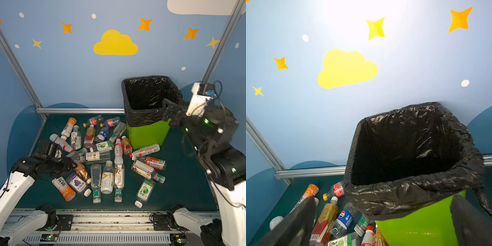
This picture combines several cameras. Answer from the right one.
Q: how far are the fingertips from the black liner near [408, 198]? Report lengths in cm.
23.0

